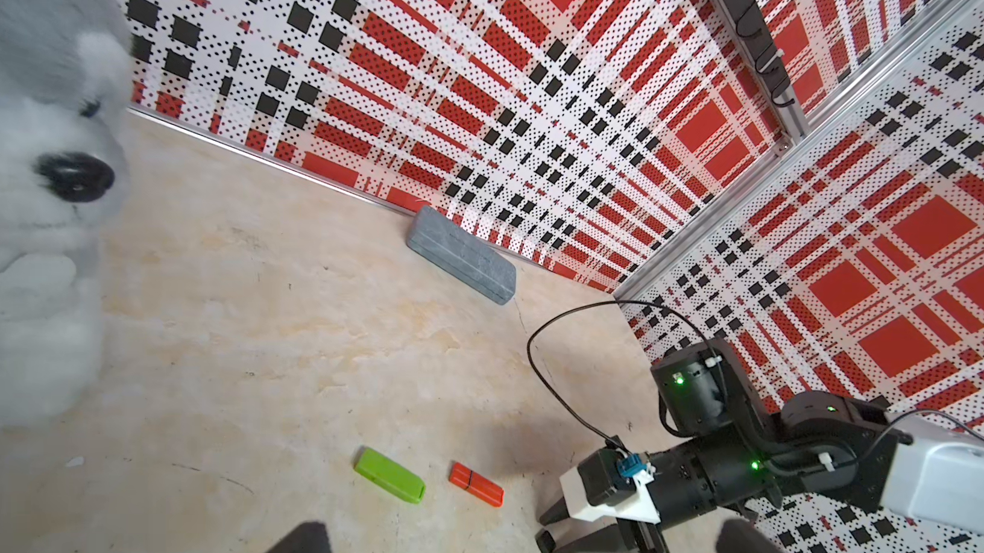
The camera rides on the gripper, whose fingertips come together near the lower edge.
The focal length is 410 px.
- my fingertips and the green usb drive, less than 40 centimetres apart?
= yes
